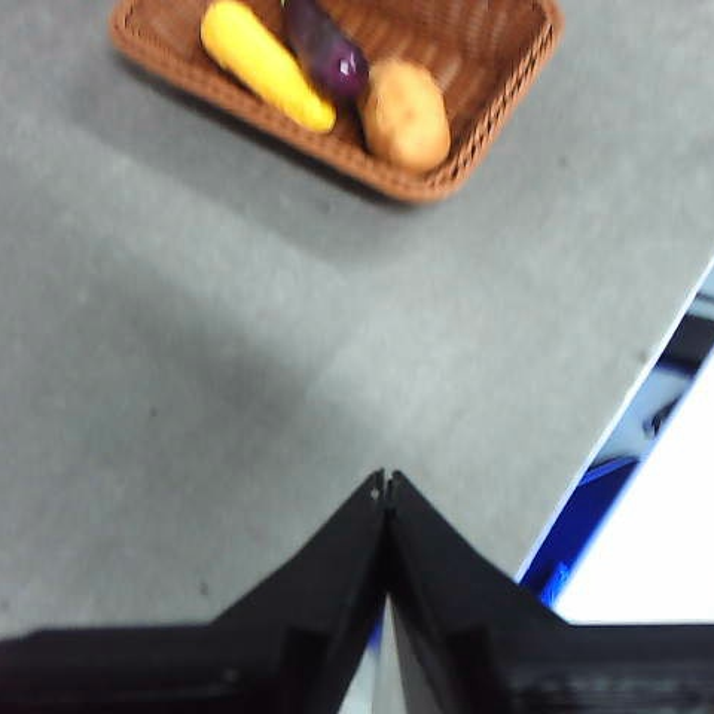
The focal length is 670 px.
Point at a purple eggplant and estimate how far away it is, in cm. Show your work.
Pixel: (327, 55)
Edges: (302, 68), (343, 31)
Size in pixels = √((343 − 302)² + (68 − 31)²) = 55 px
True size ≈ 3.8 cm
Distance from the camera = focal length × true size / size in pixels = 670 × 3.8 / 55 = 46.3 cm
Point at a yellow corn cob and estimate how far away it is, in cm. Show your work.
Pixel: (267, 67)
Edges: (248, 87), (287, 52)
Size in pixels = √((287 − 248)² + (87 − 52)²) = 52 px
True size ≈ 3.8 cm
Distance from the camera = focal length × true size / size in pixels = 670 × 3.8 / 52 = 49.0 cm
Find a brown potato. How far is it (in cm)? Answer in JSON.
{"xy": [405, 113], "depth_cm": 45.9}
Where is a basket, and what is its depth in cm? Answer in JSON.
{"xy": [479, 89], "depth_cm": 53.2}
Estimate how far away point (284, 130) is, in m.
0.46
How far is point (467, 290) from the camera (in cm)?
47.7
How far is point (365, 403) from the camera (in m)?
0.45
